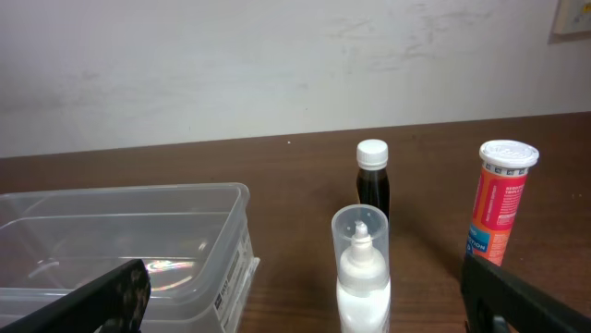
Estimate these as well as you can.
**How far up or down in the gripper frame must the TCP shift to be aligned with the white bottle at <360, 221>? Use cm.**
2.1 centimetres down

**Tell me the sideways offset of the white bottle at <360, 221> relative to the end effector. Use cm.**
3.5 centimetres right

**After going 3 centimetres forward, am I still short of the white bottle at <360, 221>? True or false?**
true

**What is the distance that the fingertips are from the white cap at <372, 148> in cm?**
around 21.9 centimetres

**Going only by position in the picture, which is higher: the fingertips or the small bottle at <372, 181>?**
the small bottle at <372, 181>

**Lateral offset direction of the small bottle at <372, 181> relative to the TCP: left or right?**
right

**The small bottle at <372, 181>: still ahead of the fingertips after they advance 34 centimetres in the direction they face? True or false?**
false

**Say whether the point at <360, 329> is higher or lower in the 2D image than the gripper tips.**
lower

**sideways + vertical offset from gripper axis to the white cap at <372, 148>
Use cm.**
7.7 centimetres right; 3.5 centimetres down

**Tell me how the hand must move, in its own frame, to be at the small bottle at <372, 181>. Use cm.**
7.9 centimetres right; 6.8 centimetres down; 19.5 centimetres forward

